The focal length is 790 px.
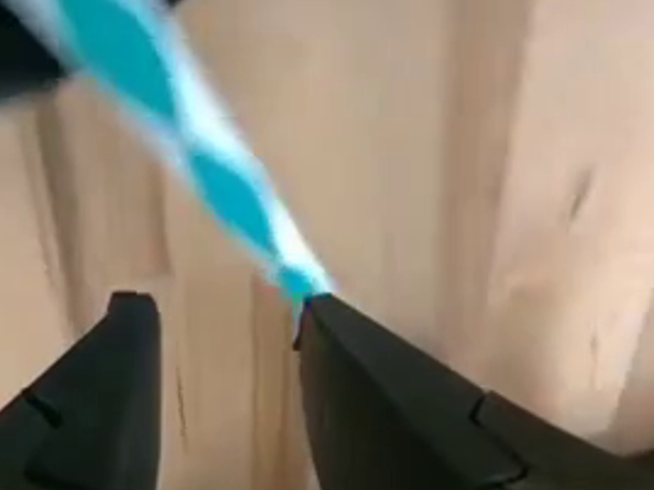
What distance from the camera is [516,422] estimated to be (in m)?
0.074

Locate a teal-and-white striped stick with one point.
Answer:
(125,35)

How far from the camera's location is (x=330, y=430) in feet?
0.305

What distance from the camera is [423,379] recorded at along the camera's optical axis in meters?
0.082

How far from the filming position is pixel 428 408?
7.5 centimetres

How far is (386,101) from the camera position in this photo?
0.179 meters

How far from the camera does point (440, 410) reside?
0.246ft

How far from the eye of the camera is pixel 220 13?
0.508 feet

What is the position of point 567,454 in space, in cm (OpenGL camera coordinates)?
(1.9, -1.7, -6.9)

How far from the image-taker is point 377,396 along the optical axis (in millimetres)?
78
